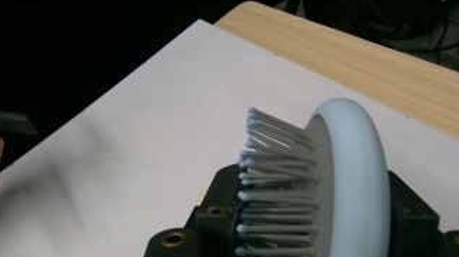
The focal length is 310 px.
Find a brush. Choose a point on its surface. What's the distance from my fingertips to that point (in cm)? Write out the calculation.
Where the fingertips would meet: pixel (295, 182), depth ≈ 11.2 cm
Brush: pixel (311, 232), depth ≈ 8.0 cm
Forward = object depth - fingertip depth = 8.0 - 11.2 = -3.2 cm
Right of the fingertips ≈ 0.1 cm
Down from the fingertips ≈ 1.1 cm
Distance = √(forward² + right² + down²) = √((-3.2)² + 0.1² + 1.1²) = 3.4 cm
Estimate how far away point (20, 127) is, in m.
0.351
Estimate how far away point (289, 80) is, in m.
0.392
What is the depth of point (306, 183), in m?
0.086
